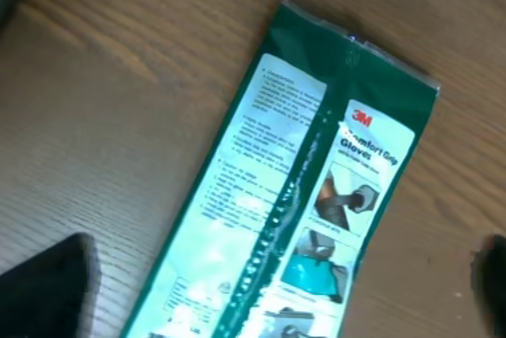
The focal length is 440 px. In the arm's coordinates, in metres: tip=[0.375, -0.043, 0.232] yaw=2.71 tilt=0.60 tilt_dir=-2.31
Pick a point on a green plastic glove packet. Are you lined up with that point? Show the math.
Green plastic glove packet: pixel (255, 271)
Going straight down, the gripper lands at: (220, 188)
Offset right in the image ≈ 0.022 m
Offset up in the image ≈ -0.054 m
Image right, in the arm's axes = (cos(yaw), sin(yaw)) = (cos(2.71), sin(2.71)) = (-0.908, 0.418)
Image up, in the arm's axes = (-sin(yaw), cos(yaw)) = (-0.418, -0.908)
Move = offset right × image right + offset up × image up = 0.022 × (-0.908, 0.418) + (-0.054) × (-0.418, -0.908) = (0.003, 0.058) m
Goal = tip + move = (0.375, -0.043) + (0.003, 0.058) = (0.378, 0.015) m
Length of the move = √(0.003² + 0.058²) = 0.058 m
Lined up (within 0.02 m)? 0.058 ≥ 0.02, so no
